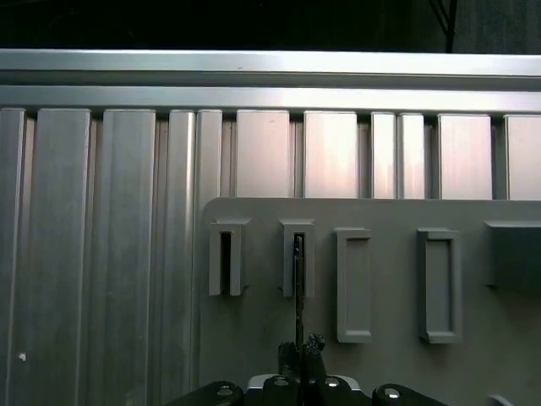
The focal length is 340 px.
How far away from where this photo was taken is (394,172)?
0.639 feet

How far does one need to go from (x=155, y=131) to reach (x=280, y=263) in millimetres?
106

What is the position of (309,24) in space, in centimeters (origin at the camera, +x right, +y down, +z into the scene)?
(12.4, -56.2, 102.0)

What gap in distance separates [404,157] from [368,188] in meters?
0.027

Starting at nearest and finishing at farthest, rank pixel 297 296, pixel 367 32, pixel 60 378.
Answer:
pixel 297 296
pixel 60 378
pixel 367 32

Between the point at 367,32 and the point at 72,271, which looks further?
the point at 367,32

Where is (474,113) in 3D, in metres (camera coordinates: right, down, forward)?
(0.122, -0.056, 0.197)

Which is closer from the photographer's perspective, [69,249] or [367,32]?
[69,249]

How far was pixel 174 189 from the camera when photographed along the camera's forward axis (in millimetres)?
194

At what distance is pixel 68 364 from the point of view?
189 mm

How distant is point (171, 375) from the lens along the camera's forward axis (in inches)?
7.43

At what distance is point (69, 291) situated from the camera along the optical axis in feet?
0.624

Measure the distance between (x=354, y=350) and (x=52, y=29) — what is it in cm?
128.0

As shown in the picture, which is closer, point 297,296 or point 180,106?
point 297,296

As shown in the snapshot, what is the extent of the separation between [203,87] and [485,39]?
3.889ft

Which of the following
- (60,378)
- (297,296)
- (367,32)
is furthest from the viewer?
(367,32)

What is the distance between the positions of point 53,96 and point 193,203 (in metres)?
0.106

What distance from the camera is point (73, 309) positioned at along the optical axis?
19.0 centimetres

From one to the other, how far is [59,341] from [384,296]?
0.608 ft

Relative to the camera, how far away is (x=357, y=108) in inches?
7.71

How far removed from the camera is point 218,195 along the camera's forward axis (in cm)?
19.3

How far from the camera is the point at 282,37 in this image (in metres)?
1.017

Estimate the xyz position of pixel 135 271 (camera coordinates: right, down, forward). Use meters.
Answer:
(-0.076, 0.036, 0.191)
